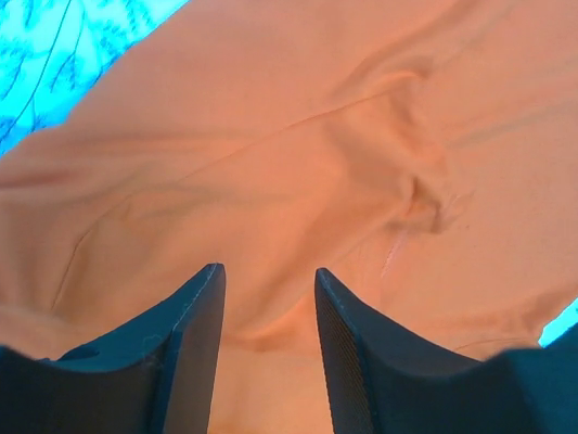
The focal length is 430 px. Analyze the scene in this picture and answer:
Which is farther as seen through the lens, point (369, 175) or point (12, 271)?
point (369, 175)

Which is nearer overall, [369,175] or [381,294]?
[369,175]

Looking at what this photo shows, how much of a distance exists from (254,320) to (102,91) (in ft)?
0.481

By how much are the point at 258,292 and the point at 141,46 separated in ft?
0.460

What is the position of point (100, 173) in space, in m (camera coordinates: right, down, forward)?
(-0.087, -0.020, 0.192)

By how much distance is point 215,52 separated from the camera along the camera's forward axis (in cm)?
19.2

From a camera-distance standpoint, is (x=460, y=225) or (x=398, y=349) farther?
(x=460, y=225)

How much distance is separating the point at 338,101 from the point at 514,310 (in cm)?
21.9

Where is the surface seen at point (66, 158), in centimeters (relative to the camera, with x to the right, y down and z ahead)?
(-9.9, -2.6, 18.5)

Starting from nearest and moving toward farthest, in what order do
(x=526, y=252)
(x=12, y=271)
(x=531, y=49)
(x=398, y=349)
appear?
(x=398, y=349), (x=12, y=271), (x=531, y=49), (x=526, y=252)

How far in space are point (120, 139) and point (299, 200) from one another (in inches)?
3.77

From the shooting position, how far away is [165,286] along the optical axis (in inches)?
8.77

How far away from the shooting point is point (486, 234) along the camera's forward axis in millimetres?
286

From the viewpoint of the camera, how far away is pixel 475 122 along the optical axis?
251mm

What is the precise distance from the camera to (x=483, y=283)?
301 millimetres

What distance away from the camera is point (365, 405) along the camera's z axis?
0.067m

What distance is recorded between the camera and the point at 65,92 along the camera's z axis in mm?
177

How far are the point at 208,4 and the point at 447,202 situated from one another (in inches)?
6.93

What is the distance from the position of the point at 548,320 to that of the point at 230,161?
0.288 m

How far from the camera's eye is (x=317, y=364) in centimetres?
27.7

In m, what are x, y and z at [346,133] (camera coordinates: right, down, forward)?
(0.030, -0.044, 0.227)

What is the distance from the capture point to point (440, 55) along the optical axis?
229 millimetres

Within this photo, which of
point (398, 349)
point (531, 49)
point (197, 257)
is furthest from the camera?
point (531, 49)
